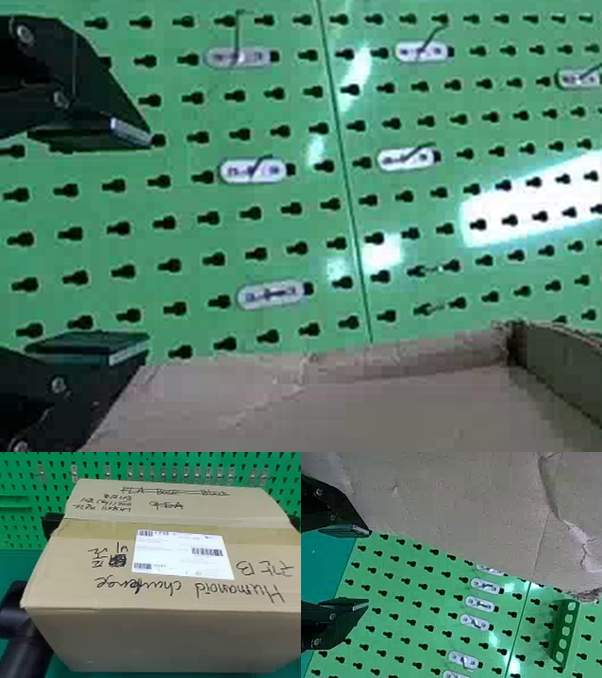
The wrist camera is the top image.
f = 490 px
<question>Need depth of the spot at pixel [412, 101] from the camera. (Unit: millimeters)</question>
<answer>645 mm.</answer>
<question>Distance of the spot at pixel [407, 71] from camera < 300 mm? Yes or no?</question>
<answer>No.</answer>
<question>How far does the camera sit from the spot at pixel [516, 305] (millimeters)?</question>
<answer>619 mm.</answer>
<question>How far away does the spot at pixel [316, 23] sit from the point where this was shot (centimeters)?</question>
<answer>64.3 cm.</answer>
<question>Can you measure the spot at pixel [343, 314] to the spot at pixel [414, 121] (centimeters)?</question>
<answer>26.9 cm.</answer>
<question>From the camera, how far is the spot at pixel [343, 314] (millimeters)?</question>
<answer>585 mm.</answer>
